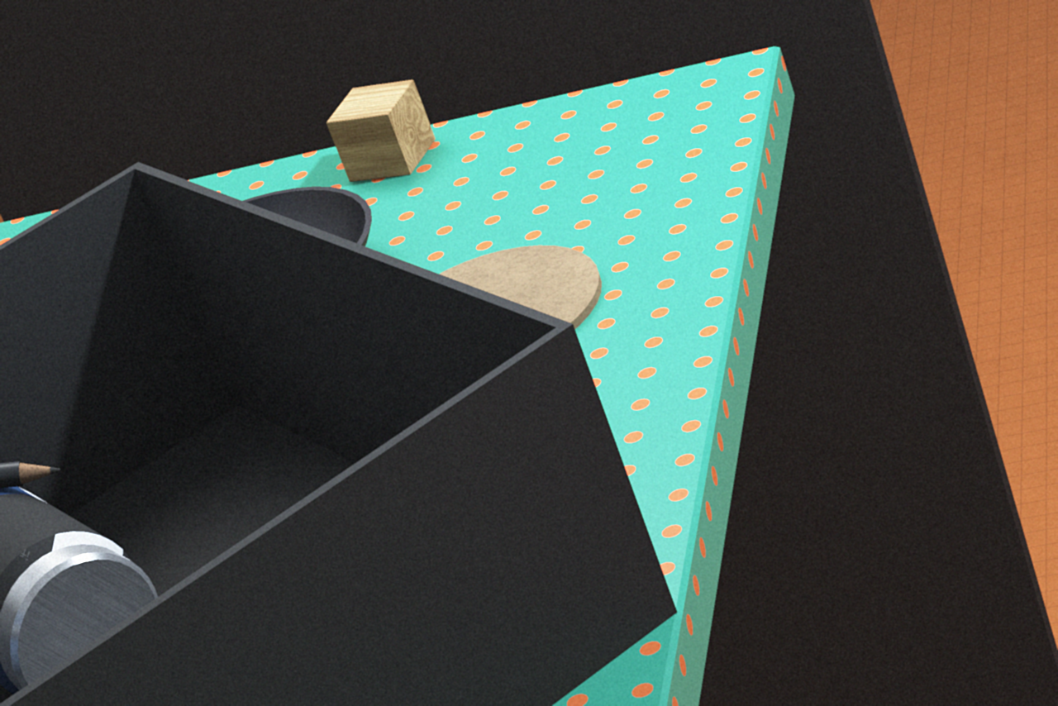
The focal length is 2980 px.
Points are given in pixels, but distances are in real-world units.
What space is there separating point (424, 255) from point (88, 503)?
20.1cm

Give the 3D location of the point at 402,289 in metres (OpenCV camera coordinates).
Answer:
(-0.045, -0.023, 1.061)

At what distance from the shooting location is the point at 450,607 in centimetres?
97.5

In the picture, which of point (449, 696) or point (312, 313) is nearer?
point (449, 696)

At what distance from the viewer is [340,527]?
94.2 centimetres

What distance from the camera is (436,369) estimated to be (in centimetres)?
107.5

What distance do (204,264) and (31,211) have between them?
582mm

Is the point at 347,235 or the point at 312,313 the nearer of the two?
the point at 312,313

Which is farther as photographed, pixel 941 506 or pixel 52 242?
pixel 941 506

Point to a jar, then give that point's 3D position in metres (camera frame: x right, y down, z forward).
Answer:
(57,587), at (-0.168, 0.083, 1.062)

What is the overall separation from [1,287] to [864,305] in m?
0.66

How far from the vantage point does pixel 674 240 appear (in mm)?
1271

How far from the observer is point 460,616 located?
0.98 m

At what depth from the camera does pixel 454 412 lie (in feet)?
3.14

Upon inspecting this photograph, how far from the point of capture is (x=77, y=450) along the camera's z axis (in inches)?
48.12

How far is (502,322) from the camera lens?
1.01 m

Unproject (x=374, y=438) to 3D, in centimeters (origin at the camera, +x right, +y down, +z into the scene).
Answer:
(-6.0, 3.3, 115.8)

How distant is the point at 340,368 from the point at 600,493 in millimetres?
181
